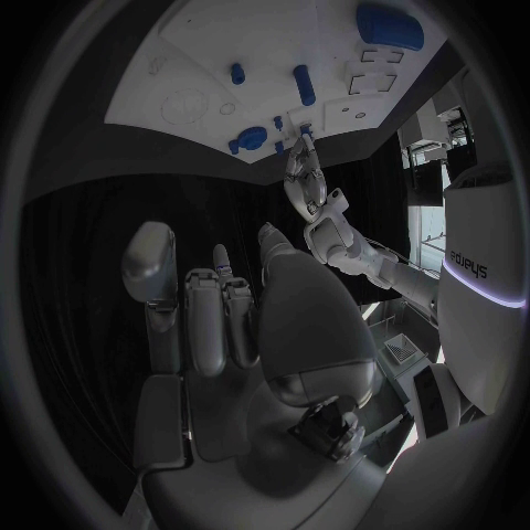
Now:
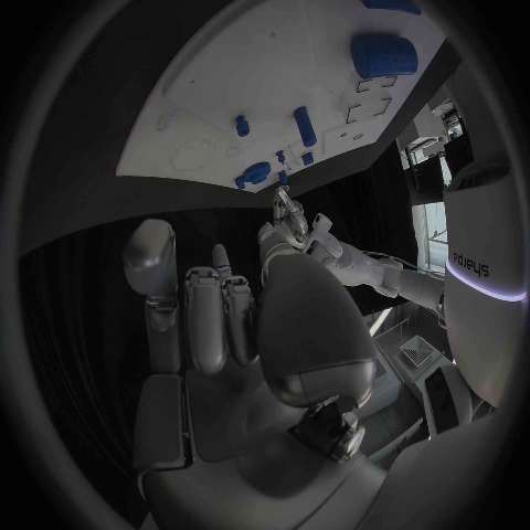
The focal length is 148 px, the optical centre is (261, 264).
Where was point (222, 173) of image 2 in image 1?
[215, 134]
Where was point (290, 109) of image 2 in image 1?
[290, 66]
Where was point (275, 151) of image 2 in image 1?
[272, 116]
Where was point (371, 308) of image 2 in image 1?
[359, 300]
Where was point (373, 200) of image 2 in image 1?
[370, 193]
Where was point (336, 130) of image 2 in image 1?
[337, 103]
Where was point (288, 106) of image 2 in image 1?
[288, 62]
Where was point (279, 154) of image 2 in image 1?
[277, 119]
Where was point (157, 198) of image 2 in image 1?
[146, 154]
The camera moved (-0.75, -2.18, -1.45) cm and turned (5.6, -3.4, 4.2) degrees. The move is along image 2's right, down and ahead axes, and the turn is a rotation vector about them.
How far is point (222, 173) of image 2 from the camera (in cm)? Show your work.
In image 1: (215, 134)
Lens distortion: too large to triangulate
Depth by eye: about 25.8 cm
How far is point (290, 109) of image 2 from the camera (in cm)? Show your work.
In image 1: (290, 66)
Lens distortion: too large to triangulate
Depth by eye: about 13.1 cm
